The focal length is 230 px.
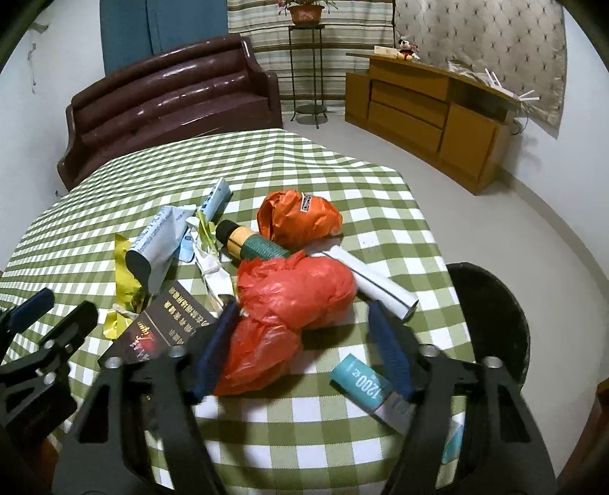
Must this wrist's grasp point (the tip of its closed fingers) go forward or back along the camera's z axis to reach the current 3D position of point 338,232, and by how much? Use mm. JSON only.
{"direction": "forward", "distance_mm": 40}

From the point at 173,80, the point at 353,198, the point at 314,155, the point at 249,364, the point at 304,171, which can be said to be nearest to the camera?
the point at 249,364

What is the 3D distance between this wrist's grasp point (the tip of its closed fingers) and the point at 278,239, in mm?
55

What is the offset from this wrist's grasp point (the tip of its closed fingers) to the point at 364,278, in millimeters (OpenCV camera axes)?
(34, -18, 9)

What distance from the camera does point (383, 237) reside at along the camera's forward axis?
0.552 feet

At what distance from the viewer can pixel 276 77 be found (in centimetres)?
140.8

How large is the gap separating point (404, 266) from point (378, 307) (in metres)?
0.059

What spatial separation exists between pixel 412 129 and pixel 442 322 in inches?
61.93

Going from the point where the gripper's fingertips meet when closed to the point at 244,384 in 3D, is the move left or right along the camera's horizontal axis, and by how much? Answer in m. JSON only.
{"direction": "left", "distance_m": 0.028}

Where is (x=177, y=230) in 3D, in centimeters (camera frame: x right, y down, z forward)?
(-10.6, -1.4, 17.7)

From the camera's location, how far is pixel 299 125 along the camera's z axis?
5.996 feet

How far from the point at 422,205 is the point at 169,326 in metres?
1.209

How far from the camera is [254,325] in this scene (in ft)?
0.311

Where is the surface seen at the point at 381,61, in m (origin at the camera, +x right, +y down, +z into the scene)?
(0.510, -1.245, 1.159)

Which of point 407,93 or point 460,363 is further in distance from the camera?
point 407,93

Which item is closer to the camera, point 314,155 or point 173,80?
point 314,155

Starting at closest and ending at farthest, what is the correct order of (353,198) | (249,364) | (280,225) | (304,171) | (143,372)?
1. (143,372)
2. (249,364)
3. (280,225)
4. (353,198)
5. (304,171)

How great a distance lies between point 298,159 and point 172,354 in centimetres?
27.6

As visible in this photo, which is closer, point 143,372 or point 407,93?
point 143,372

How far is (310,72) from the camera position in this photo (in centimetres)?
162.9

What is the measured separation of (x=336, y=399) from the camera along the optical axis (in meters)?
0.103

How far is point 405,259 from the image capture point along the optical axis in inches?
6.11

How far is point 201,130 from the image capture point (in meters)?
1.404

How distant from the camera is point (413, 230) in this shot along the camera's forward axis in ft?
0.577

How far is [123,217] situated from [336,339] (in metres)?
0.270

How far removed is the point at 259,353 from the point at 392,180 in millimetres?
210

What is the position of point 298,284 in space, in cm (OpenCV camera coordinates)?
(-0.3, 1.7, 10.4)
